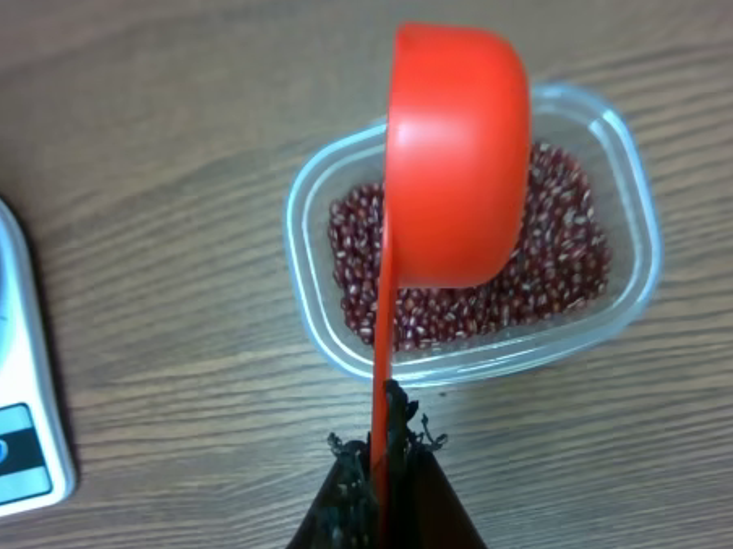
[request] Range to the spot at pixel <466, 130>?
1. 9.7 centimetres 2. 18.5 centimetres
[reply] 1.
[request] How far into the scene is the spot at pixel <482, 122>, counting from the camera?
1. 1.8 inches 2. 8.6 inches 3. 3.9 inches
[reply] 3.
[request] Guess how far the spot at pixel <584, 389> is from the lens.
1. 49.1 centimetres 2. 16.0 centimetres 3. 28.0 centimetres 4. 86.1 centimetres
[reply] 3.
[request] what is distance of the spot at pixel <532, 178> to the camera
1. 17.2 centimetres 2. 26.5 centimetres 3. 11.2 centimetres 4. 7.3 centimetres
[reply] 2.
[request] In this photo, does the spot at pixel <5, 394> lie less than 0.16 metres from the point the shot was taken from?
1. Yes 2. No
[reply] 2.
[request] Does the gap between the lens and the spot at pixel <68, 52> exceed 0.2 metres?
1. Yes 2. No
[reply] 1.
